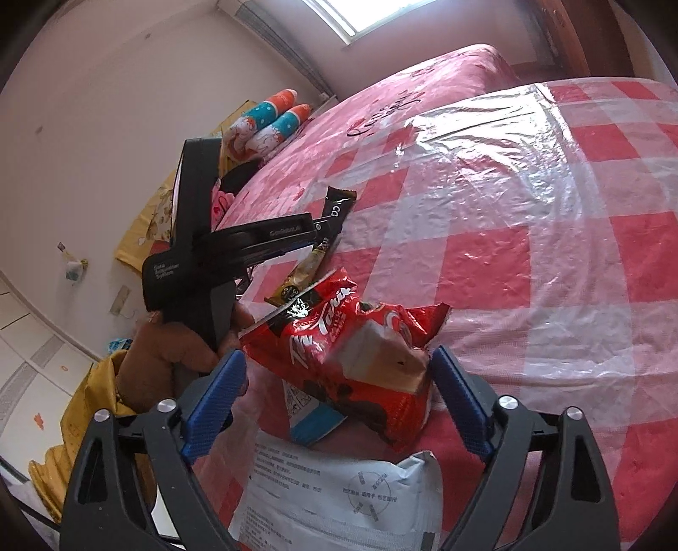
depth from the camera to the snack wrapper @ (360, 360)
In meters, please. 0.110m.
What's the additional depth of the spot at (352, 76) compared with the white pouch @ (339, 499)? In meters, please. 2.066m.
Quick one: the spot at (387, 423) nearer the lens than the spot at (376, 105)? Yep.
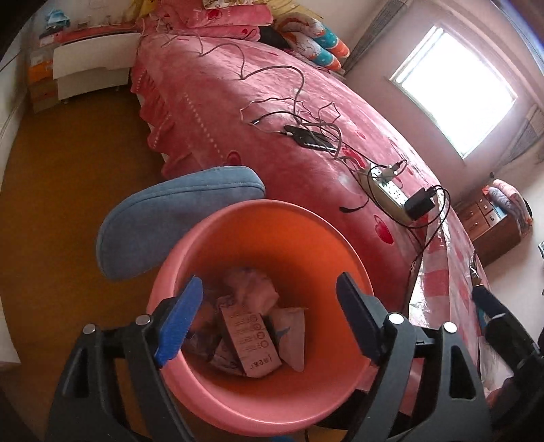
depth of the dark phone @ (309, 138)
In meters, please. 0.413m.
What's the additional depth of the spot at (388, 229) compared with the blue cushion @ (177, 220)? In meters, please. 0.129m.
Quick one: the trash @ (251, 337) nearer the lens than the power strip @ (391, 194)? Yep.
